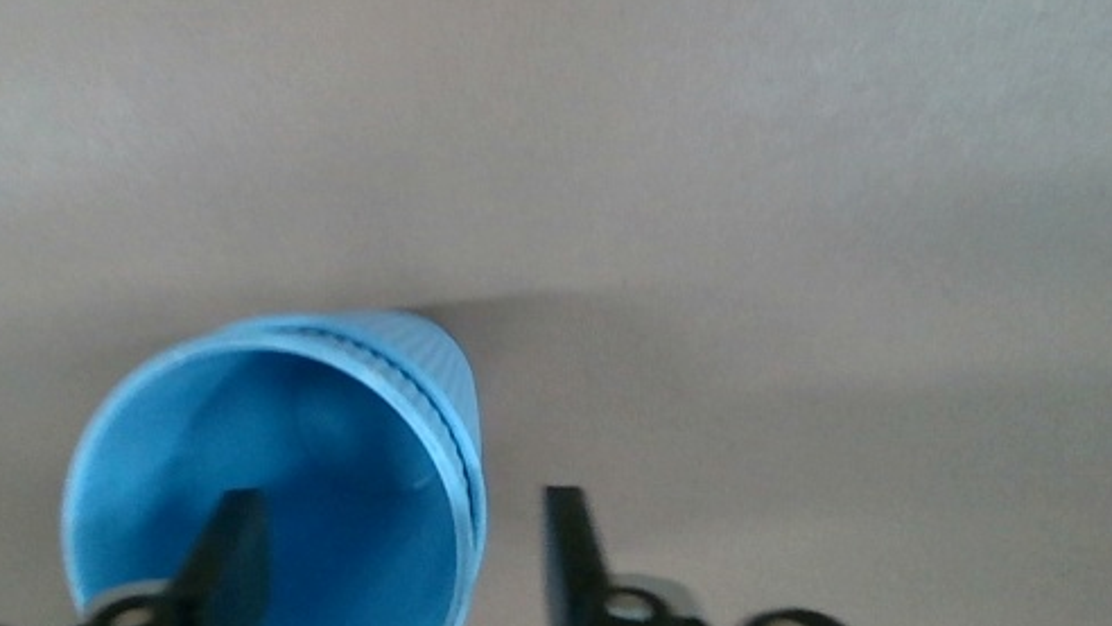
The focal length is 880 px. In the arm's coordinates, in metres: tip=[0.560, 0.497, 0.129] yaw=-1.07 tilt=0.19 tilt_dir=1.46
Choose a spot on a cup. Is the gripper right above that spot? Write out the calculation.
Cup: at (342, 412)
Where the gripper would land: (476, 402)
Offset right in the image ≈ -0.041 m
Offset up in the image ≈ -0.002 m
Image right, in the arm's axes = (cos(yaw), sin(yaw)) = (cos(-1.07), sin(-1.07)) = (0.480, -0.877)
Image up, in the arm's axes = (-sin(yaw), cos(yaw)) = (0.877, 0.480)
Move = offset right × image right + offset up × image up = -0.041 × (0.480, -0.877) + (-0.002) × (0.877, 0.480) = (-0.021, 0.035) m
Goal = tip + move = (0.560, 0.497) + (-0.021, 0.035) = (0.539, 0.532) m
Length of the move = √((-0.021)² + 0.035²) = 0.041 m
Lined up (within 0.02 m)? 0.041 ≥ 0.02, so no
